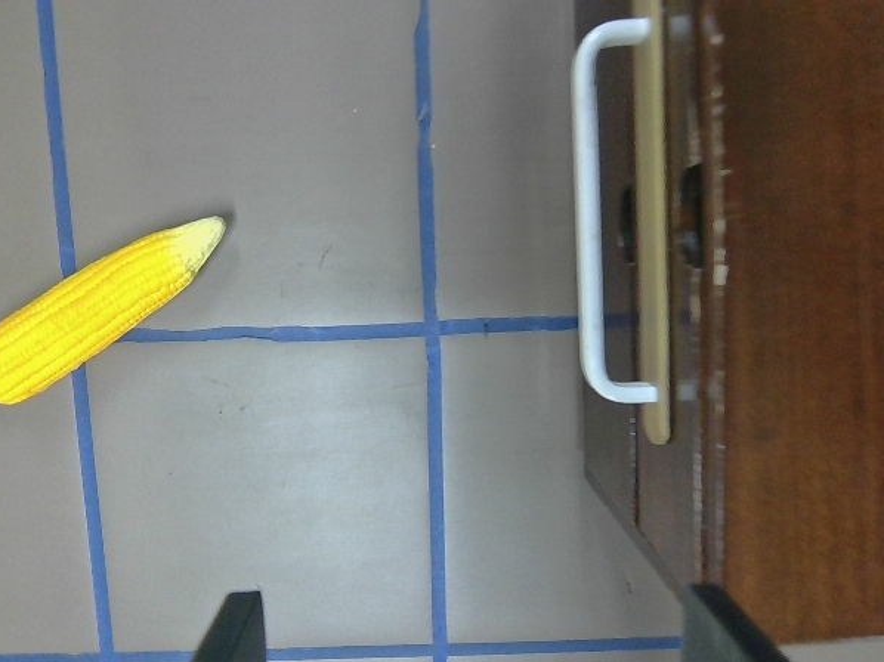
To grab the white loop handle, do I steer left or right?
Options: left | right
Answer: right
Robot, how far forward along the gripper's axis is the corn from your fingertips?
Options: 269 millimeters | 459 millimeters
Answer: 269 millimeters
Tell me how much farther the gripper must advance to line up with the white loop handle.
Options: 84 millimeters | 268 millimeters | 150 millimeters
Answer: 150 millimeters
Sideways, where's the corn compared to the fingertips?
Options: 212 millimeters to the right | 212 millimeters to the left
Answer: 212 millimeters to the left
